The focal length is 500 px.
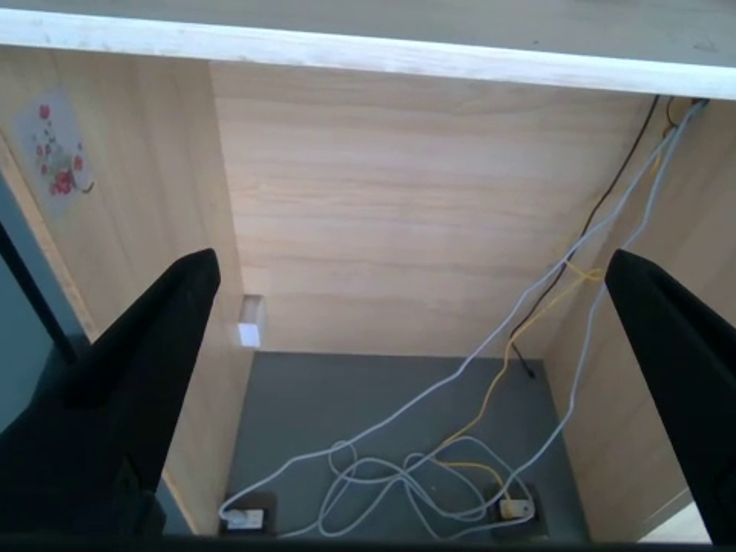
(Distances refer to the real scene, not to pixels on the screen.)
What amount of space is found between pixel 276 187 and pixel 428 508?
713 millimetres

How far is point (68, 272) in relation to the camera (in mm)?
421

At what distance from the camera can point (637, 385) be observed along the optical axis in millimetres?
904

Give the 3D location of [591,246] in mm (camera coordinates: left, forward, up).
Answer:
(-448, 1006, 58)

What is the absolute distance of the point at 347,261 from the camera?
1050mm

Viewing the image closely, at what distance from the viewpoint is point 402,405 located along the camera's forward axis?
46.68 inches

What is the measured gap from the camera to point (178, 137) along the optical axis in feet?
2.159

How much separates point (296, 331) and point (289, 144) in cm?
49.8

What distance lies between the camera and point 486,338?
1.230 m

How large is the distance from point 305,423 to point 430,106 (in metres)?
0.732

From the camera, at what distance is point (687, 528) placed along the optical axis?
809 mm

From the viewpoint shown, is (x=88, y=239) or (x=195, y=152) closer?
(x=88, y=239)

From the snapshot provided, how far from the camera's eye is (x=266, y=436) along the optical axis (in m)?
1.125

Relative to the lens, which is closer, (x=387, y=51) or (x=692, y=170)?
(x=387, y=51)

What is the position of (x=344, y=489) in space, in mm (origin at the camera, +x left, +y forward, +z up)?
(49, 1060, -452)

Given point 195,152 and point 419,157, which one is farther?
point 419,157

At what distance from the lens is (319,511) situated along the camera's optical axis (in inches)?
40.62

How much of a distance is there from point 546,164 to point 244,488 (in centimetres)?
87.0

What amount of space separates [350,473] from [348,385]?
0.207 metres

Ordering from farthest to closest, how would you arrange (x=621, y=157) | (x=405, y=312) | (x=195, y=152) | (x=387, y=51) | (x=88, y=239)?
(x=405, y=312), (x=621, y=157), (x=195, y=152), (x=88, y=239), (x=387, y=51)

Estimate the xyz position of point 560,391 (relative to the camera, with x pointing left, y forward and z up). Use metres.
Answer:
(-0.453, 1.176, -0.274)

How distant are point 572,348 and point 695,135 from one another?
0.518 metres

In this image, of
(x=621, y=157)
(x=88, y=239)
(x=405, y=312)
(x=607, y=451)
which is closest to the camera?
(x=88, y=239)
